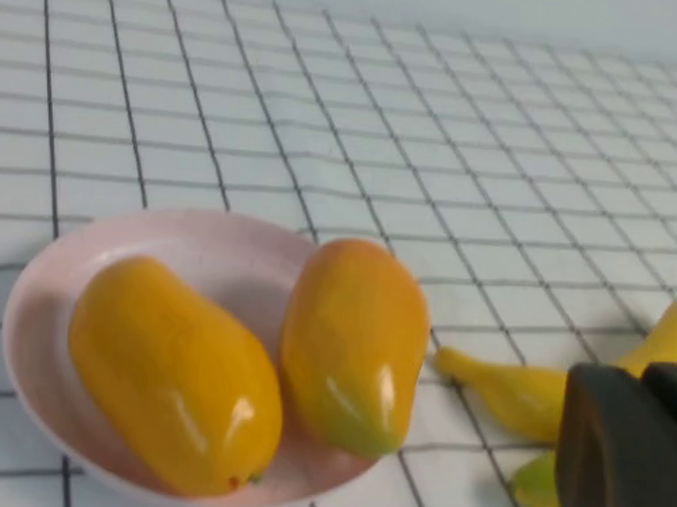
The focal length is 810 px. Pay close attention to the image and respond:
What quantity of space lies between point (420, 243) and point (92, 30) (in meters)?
0.293

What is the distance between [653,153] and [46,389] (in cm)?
50.8

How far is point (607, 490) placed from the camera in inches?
3.18

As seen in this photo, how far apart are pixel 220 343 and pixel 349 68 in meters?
0.383

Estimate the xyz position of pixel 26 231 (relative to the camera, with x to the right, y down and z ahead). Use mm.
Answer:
(-159, -11, 415)

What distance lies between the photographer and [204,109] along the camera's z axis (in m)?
0.545

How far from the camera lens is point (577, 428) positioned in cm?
10.1

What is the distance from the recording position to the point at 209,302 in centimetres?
33.5

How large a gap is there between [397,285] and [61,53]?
0.324 meters

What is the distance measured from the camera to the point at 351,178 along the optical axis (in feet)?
1.719

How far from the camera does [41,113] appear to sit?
0.496 m

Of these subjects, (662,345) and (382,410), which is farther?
(662,345)

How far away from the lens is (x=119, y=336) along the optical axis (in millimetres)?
317

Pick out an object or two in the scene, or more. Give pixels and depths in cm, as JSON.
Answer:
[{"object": "bananas", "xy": [529, 391], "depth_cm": 38.3}]

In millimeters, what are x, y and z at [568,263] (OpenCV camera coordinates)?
(143, 6, 511)

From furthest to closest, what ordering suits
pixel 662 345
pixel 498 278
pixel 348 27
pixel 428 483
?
pixel 348 27
pixel 498 278
pixel 662 345
pixel 428 483

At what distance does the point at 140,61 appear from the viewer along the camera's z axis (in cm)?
57.3

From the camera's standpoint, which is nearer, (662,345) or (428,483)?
(428,483)
